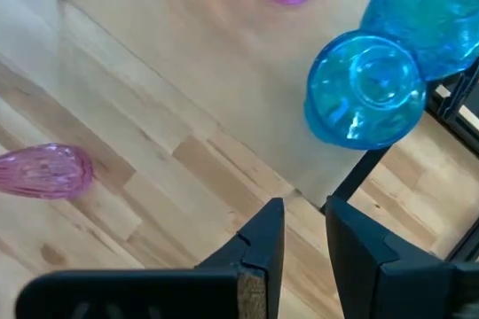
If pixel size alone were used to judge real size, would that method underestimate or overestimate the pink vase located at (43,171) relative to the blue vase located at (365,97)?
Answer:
underestimate
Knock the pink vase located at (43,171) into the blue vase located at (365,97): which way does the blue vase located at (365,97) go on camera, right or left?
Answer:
right
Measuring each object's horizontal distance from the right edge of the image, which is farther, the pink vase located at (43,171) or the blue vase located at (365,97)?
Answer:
the pink vase
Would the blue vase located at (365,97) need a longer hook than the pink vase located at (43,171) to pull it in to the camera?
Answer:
no
